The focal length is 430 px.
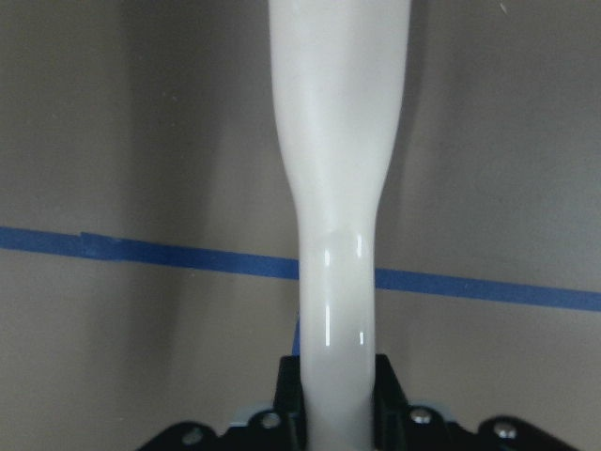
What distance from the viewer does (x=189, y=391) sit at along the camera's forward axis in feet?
0.677

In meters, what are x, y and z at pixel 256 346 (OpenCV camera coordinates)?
(-0.023, 0.058, 0.202)

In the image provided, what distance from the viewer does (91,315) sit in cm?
19.2

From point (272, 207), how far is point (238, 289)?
4.1 cm

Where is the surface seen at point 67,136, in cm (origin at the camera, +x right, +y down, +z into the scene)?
(-9.3, -3.4, 16.9)

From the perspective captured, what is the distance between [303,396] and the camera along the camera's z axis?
0.442 feet

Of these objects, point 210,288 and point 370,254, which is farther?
point 210,288

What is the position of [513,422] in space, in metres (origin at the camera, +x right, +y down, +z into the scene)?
(0.051, 0.049, 0.106)

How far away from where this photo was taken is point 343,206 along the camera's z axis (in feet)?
0.429

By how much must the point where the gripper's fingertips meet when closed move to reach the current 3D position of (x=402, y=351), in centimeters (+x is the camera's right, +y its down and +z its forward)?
(3.5, 0.2, 4.9)

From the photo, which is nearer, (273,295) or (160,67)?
(160,67)

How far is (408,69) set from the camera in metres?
0.171

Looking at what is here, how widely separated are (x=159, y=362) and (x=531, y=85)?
201 mm

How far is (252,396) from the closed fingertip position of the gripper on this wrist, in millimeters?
67

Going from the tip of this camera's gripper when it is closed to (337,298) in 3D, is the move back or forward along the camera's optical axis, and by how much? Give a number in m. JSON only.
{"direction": "back", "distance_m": 0.028}

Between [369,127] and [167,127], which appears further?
[167,127]

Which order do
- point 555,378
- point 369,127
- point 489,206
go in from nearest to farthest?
point 369,127, point 489,206, point 555,378

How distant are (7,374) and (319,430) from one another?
0.511 feet

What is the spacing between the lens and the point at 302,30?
0.124 metres

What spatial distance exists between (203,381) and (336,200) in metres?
0.125

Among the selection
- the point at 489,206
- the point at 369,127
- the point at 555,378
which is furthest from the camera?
the point at 555,378

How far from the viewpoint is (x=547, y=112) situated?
0.589 feet

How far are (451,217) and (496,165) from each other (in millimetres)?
29

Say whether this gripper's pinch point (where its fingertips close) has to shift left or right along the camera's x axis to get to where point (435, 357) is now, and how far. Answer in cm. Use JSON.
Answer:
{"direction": "right", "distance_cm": 5.2}

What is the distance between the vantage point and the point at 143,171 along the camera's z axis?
0.175 meters

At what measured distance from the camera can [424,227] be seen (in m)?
0.191

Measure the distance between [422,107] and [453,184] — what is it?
36 millimetres
